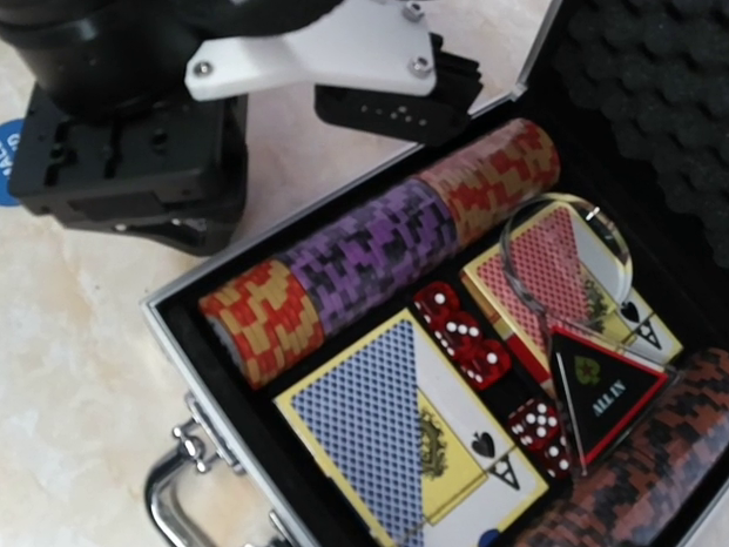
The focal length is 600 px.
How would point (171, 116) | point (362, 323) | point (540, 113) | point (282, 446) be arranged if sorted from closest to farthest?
point (171, 116)
point (282, 446)
point (362, 323)
point (540, 113)

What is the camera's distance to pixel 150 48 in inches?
5.88

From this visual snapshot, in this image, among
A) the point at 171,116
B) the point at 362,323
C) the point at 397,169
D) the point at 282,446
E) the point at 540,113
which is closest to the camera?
the point at 171,116

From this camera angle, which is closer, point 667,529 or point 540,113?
point 667,529

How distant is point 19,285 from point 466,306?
0.634 feet

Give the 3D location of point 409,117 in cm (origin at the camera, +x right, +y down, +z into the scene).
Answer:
(1.5, -5.1, 19.1)

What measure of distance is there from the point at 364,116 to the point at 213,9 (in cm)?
6.0

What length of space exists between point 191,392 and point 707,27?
228 millimetres

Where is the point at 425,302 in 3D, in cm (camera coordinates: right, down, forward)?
(2.5, 1.2, 24.6)

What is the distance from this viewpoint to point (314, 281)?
21.6 cm

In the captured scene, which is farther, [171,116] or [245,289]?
[245,289]

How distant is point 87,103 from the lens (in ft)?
0.518

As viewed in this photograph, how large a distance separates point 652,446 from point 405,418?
0.321ft

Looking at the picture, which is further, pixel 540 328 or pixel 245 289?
pixel 540 328

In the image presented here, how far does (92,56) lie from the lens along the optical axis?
0.466 ft

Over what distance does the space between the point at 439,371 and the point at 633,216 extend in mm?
120

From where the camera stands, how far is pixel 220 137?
0.529 feet

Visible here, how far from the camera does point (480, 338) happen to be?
0.247 meters

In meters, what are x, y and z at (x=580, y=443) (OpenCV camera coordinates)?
(0.085, 0.067, 0.223)

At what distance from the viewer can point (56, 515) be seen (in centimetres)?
20.3

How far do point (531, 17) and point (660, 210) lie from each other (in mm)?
178

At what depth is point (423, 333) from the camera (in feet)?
0.769

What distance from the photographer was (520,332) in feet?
0.798
